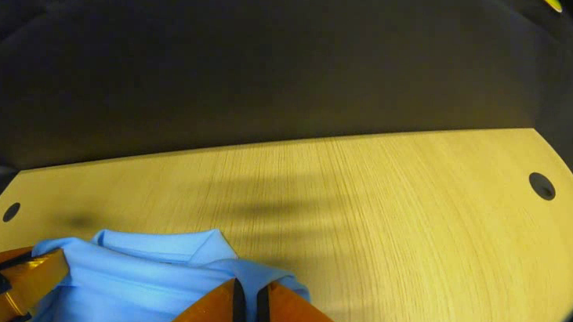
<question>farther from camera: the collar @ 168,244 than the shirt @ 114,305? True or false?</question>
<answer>true</answer>
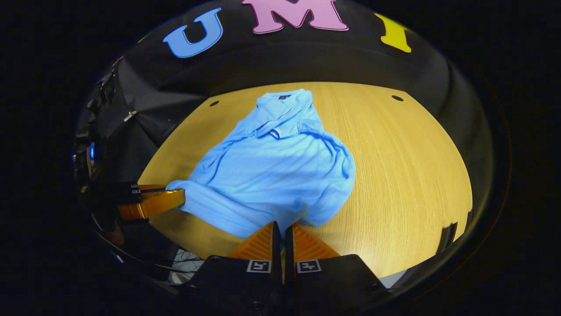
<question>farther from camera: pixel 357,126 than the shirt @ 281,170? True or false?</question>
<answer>true</answer>
